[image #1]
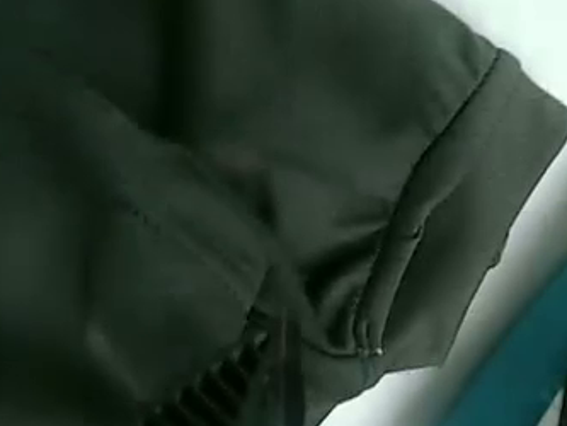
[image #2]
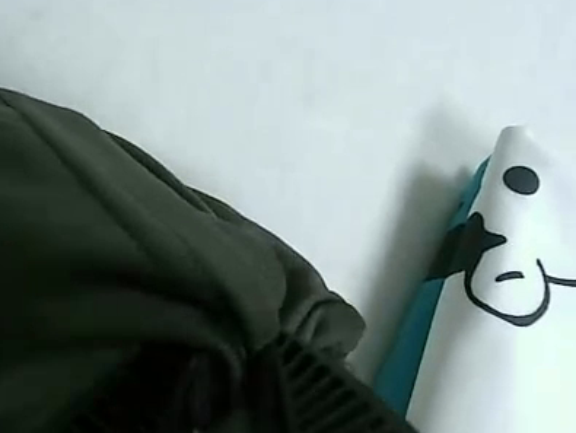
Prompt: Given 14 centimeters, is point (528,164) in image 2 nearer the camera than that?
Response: Nope.

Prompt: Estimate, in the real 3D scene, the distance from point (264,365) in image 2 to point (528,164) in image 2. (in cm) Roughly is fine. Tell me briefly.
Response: Straight line: 14 centimeters.

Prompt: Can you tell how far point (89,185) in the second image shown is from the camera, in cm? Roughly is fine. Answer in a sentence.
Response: It's roughly 15 centimeters from the lens.

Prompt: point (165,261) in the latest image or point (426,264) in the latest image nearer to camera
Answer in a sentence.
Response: That would be point (165,261) in the latest image.

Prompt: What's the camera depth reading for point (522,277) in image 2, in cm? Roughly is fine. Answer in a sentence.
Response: I'd say 21 centimeters.

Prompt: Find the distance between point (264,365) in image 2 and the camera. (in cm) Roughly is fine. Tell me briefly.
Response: 12 centimeters, roughly.

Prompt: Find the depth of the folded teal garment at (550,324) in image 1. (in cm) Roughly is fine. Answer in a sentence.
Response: It's 19 centimeters away.

